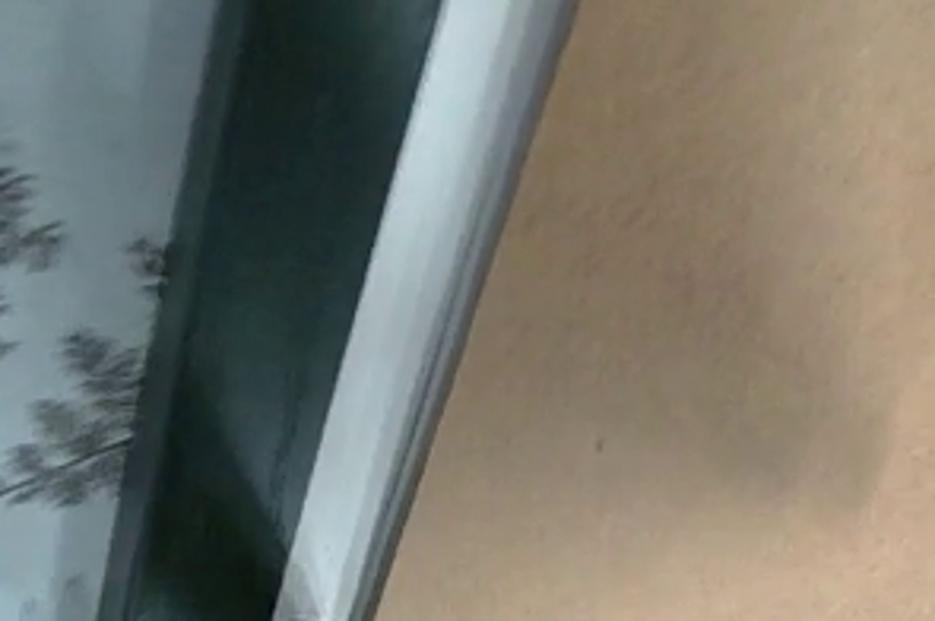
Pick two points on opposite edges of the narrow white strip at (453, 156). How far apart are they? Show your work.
Real size: about 1.1 cm
Opposite edges: (402, 139), (514, 176)
Apparent size = sqrt((514 - 402)^2 + (176 - 139)^2) = 118 px
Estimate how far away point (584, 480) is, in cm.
16.1
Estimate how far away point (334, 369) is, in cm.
14.2
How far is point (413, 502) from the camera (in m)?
0.155
